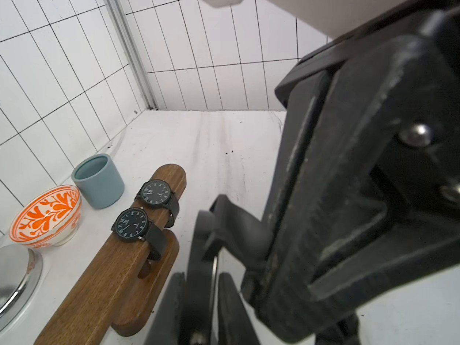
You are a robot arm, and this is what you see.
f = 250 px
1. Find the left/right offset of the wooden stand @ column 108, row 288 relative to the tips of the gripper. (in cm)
Lining my fingers up with the wooden stand @ column 108, row 288 takes a sideways move of 8.6 cm to the left.
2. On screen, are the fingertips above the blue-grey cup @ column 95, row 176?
No.
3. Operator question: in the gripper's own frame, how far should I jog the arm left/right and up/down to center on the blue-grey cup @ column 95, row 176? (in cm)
To center the blue-grey cup @ column 95, row 176 on the tool axis, the gripper moves 17.7 cm to the left and 15.3 cm down.
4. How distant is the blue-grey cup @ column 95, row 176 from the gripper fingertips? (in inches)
The blue-grey cup @ column 95, row 176 lies roughly 15.0 in from the fingertips.
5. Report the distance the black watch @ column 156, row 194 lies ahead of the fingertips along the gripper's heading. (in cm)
Counting only the direction the gripper points, the black watch @ column 156, row 194 is ahead of the jaw tips by 19.1 cm.
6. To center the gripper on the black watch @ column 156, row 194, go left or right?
To grasp the black watch @ column 156, row 194, the jaws have to slide left.
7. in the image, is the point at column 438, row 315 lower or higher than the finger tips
In the image, the point at column 438, row 315 appears lower than the finger tips.
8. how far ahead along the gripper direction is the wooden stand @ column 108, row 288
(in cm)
Along where the gripper points, the separation between its tips and the wooden stand @ column 108, row 288 is 9.2 cm.
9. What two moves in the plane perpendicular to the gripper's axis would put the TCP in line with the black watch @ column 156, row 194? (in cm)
The sideways and vertical offset from the gripper's axis to the black watch @ column 156, row 194 is 5.1 cm to the left and 10.7 cm down.
